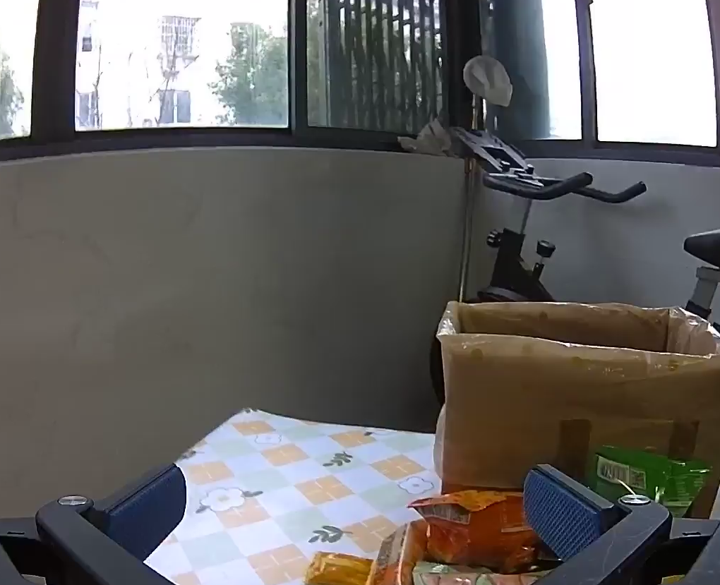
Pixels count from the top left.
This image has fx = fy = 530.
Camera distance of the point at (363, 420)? The point at (363, 420) sits about 168.4 cm away.
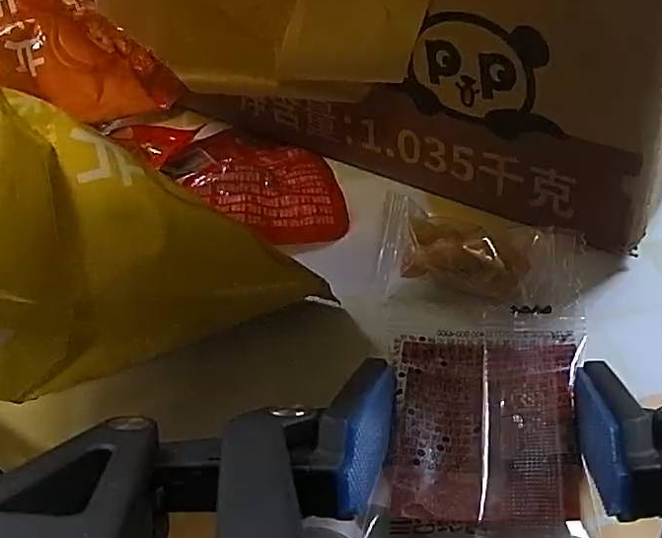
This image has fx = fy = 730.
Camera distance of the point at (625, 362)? The point at (625, 362) sits about 17.5 cm away.
